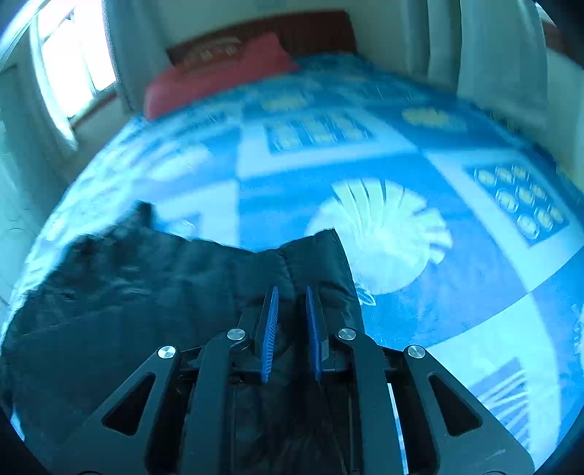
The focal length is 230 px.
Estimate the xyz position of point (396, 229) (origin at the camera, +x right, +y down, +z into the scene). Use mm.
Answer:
(93, -5, 187)

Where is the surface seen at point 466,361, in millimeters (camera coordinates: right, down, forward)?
(120, 87, 102)

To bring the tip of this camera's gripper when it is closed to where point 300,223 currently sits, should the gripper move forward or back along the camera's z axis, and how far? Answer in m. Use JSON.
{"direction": "forward", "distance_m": 0.083}

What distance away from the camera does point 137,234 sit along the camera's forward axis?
0.730ft

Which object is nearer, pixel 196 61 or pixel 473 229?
pixel 473 229

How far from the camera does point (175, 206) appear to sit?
27.0 centimetres

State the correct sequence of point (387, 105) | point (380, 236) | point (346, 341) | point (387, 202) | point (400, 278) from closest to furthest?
point (346, 341), point (400, 278), point (380, 236), point (387, 202), point (387, 105)

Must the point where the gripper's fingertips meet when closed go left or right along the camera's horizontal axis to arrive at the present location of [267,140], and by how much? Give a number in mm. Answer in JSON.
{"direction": "left", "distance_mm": 42}

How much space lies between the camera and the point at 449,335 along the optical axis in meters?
0.119

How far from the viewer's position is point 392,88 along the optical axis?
1.585 ft

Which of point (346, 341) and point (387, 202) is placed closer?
point (346, 341)

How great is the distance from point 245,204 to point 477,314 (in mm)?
248

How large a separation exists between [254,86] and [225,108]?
26.6 centimetres

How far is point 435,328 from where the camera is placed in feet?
0.413

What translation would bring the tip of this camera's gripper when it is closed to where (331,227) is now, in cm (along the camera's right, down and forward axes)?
(3.4, -4.4, 7.4)

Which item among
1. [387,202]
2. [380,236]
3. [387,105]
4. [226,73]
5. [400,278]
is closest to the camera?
[400,278]

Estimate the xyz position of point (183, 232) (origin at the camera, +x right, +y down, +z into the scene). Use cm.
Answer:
(-12.4, -0.3, 23.4)

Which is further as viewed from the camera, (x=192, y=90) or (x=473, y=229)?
(x=192, y=90)

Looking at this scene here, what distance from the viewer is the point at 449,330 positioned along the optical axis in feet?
0.397

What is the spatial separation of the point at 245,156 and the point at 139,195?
0.202 meters

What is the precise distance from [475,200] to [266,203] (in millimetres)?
238

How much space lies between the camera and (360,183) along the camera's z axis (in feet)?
0.770

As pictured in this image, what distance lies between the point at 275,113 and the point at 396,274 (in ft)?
1.349

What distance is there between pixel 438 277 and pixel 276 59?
1.125m

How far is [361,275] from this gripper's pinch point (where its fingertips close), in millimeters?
65

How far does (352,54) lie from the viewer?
993 millimetres

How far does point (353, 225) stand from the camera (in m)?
0.199
